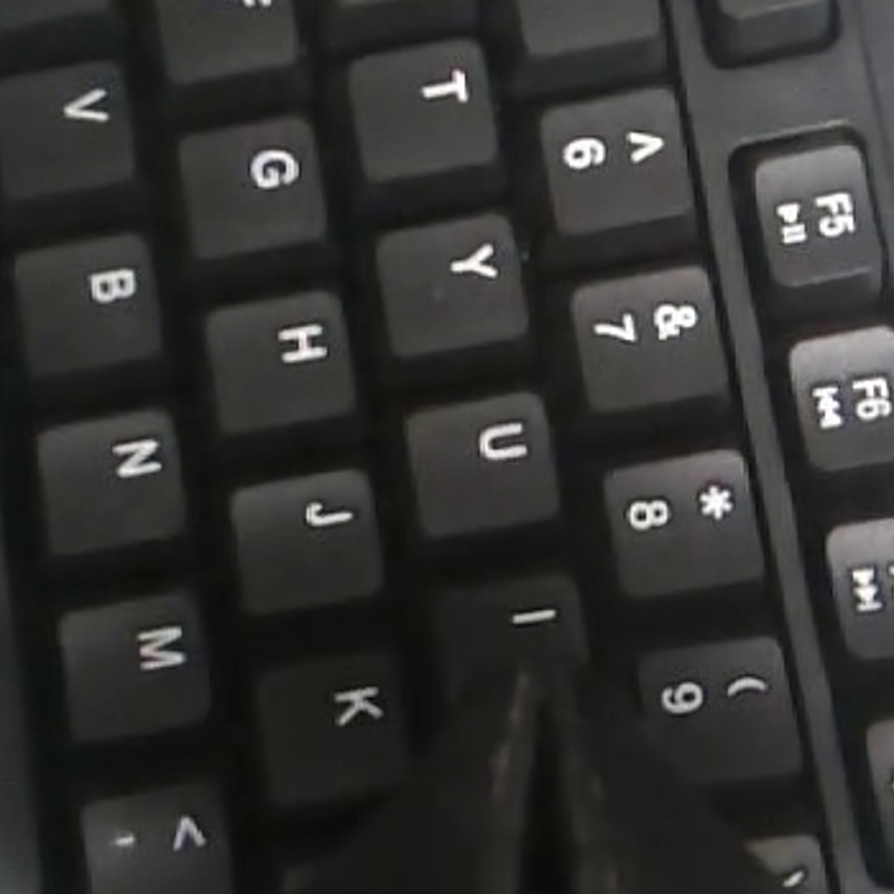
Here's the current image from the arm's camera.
TCP centering move for the keyboard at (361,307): 2 centimeters left, then 4 centimeters up.
the keyboard forward separation from fingertips along the approach axis: 3 centimeters.
